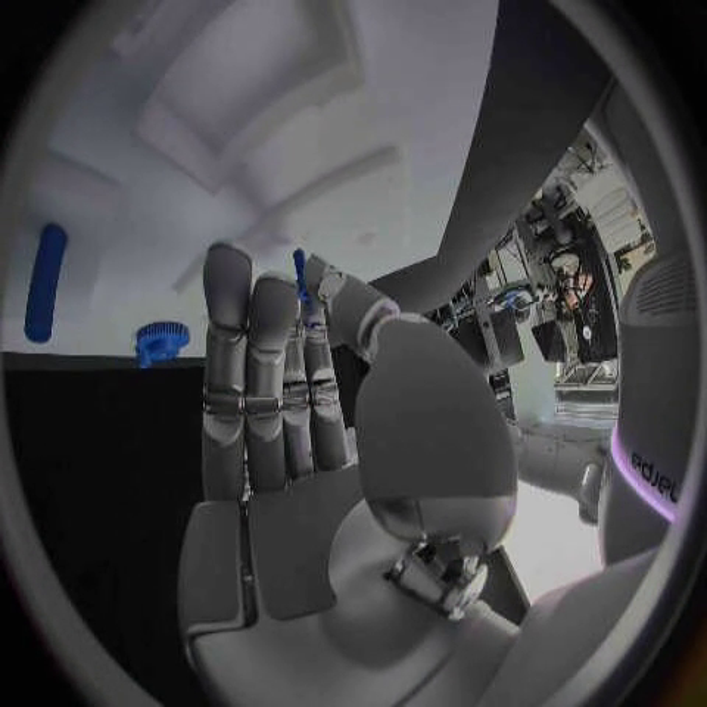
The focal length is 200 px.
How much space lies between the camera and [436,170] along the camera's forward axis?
102 mm

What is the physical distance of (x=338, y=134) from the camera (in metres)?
0.071

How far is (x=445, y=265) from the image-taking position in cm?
28.0

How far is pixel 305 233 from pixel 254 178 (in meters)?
0.053

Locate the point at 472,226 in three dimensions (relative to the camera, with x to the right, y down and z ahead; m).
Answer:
(0.144, -0.116, 0.184)

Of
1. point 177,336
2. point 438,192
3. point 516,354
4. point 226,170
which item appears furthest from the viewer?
point 516,354

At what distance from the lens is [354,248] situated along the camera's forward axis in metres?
0.164

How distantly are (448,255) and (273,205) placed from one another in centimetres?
24.1

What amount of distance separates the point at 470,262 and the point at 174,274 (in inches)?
15.53

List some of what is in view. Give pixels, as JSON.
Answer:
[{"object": "small pin", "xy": [299, 270]}]

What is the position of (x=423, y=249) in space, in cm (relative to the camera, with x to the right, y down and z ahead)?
(8.8, -9.4, 20.6)

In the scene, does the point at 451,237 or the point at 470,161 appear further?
the point at 451,237

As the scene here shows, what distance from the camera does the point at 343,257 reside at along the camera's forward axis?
172mm

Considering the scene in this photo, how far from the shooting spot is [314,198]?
10.2 cm

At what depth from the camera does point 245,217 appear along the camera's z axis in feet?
0.320

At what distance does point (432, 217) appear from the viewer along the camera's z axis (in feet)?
0.497

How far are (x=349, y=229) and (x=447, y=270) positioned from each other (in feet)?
0.758

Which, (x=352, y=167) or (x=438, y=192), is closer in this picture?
(x=352, y=167)
